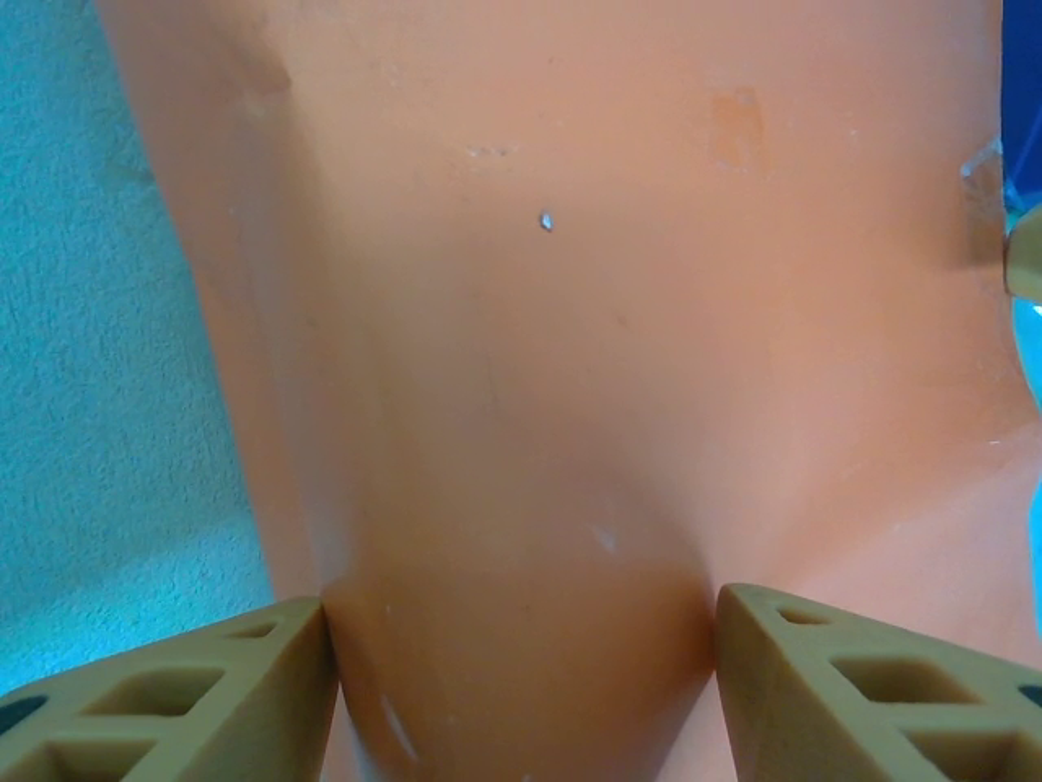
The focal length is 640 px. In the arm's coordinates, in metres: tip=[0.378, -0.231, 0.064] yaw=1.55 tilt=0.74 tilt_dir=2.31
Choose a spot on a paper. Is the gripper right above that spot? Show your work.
Paper: pixel (554, 326)
Spot straight below the gripper: (519, 618)
Error right in the image ≈ -0.007 m (measured in the arm's xy plane; from this camera angle, the point appears right of the landing spot)
Error up in the image ≈ 0.041 m
Image right, in the arm's axes = (cos(yaw), sin(yaw)) = (cos(1.55), sin(1.55)) = (0.021, 1.000)
Image up, in the arm's axes = (-sin(yaw), cos(yaw)) = (-1.000, 0.021)
Move = error right × image right + error up × image up = -0.007 × (0.021, 1.000) + 0.041 × (-1.000, 0.021) = (-0.041, -0.006) m
Target = tip + move = (0.378, -0.231) + (-0.041, -0.006) = (0.337, -0.237) m
Length of the move = √((-0.041)² + (-0.006)²) = 0.041 m
Lined up (within 0.02 m)? 0.041 ≥ 0.02, so no
